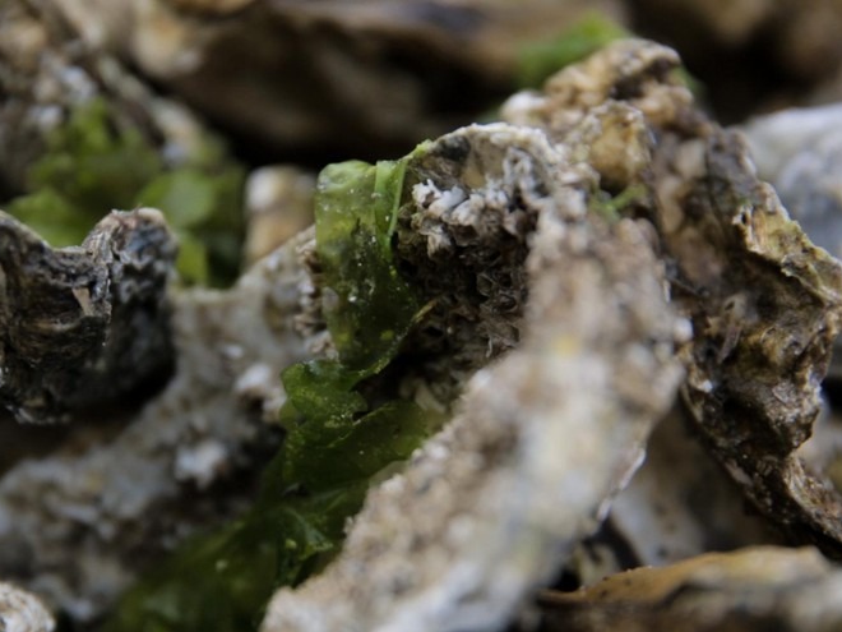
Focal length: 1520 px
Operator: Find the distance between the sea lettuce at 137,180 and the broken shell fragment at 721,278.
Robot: 9.5 centimeters
